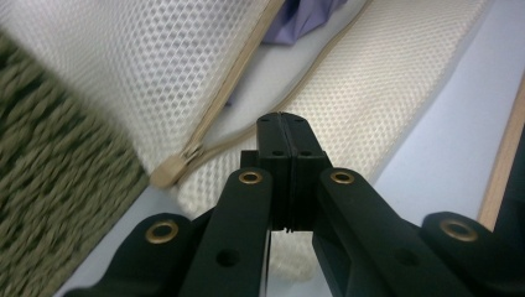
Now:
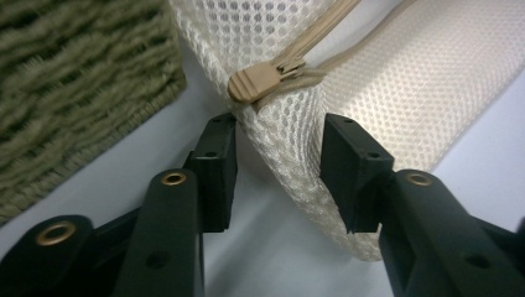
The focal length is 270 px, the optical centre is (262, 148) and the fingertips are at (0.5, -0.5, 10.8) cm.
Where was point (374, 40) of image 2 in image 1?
[304, 86]
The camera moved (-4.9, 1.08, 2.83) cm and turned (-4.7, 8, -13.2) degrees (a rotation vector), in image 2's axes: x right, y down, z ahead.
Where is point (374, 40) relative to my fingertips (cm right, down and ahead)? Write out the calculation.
Match in image 1: (304, 86)
Lens distortion: small
Corrected for the turn = (304, 86) rotated by (4.7, -8, 13.2) degrees = (282, 71)
Shift in x = 282 - 374 = -92 px
Pixels from centre = 282 - 262 = 20 px
Depth = (focal length · move right - pixels from centre · move ahead) / shift = (270 · (-4.9) - 20 · 2.83) / (-92) = (-1323 - 56.6) / (-92) = -1379.6 / (-92) = 15.0 cm
Right of the camera = (x - centre x) · depth / focal length = (374 - 262) · 15.0 / 270 = 6.2 cm
Down from the camera = (y - centre y) · depth / focal length = (40 - 148) · 15.0 / 270 = -6.0 cm
Offset = (right, down, depth) - fingertips = (6.2, -6.0, 15.0) - (0.5, -0.5, 10.8) = (5.7, -5.5, 4.2) cm
Between the fingers? no
